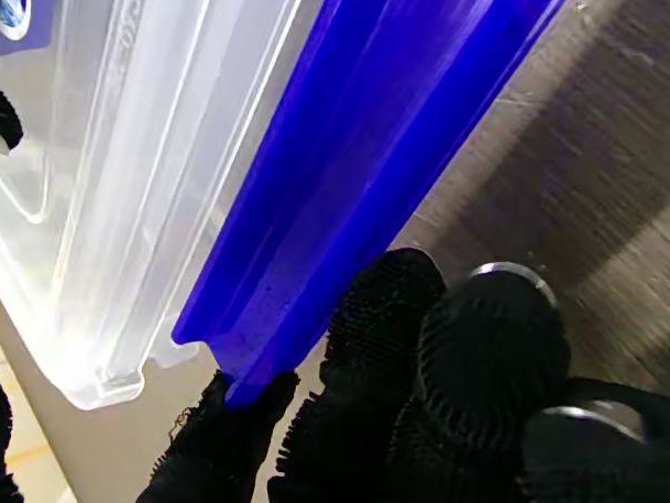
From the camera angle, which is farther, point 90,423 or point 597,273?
point 90,423

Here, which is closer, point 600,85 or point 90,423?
point 600,85

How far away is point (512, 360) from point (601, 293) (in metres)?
0.033

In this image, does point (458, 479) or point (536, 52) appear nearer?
point (458, 479)

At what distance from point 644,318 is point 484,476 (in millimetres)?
46

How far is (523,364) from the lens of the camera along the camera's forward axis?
0.100 metres

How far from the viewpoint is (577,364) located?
0.129 m

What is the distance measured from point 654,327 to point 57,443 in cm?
34.8

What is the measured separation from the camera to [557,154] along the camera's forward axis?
12.2 centimetres

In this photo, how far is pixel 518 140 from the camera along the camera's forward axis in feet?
0.413

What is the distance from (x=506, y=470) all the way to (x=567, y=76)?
0.070 meters

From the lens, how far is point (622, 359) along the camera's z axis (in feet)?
0.404

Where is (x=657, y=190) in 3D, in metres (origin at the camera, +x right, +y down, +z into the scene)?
(0.054, -0.010, 0.113)

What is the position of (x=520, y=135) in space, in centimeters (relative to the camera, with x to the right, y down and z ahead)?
(3.6, -2.3, 12.5)

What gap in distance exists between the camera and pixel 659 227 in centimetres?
11.4

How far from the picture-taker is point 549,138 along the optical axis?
122 mm

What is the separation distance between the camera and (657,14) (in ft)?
0.352
